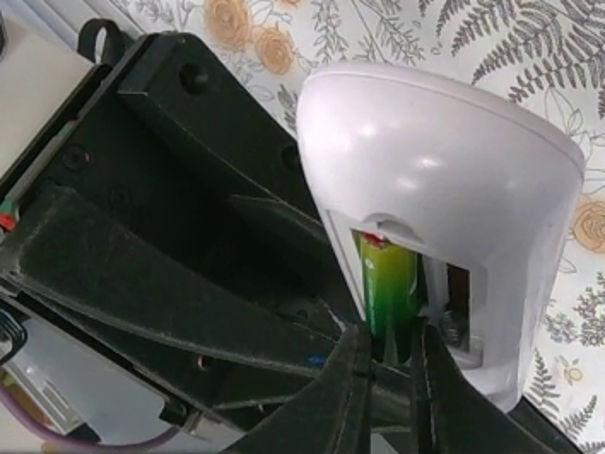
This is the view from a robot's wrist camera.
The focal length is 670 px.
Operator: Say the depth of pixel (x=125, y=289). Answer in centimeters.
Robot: Around 15.7 cm.
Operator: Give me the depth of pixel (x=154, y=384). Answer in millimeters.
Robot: 201 mm from the camera.
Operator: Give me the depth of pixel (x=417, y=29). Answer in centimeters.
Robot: 34.3 cm.
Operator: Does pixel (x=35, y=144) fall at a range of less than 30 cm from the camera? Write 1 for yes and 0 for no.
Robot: 1
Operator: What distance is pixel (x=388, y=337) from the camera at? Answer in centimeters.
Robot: Maybe 13.8 cm.
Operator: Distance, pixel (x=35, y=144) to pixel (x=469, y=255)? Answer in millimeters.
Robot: Around 115 mm, point to point.
